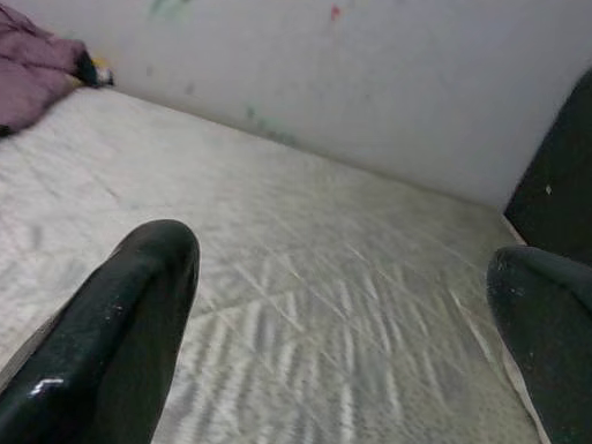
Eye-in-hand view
In terms of distance to the camera, between the spot at pixel (546,138) and the spot at pixel (164,144) the larger belongs to the spot at pixel (546,138).
Of the spot at pixel (125,76) and the spot at pixel (309,371), the more distant from the viewpoint is the spot at pixel (125,76).
The spot at pixel (215,397) is at a depth of 56.6 centimetres.
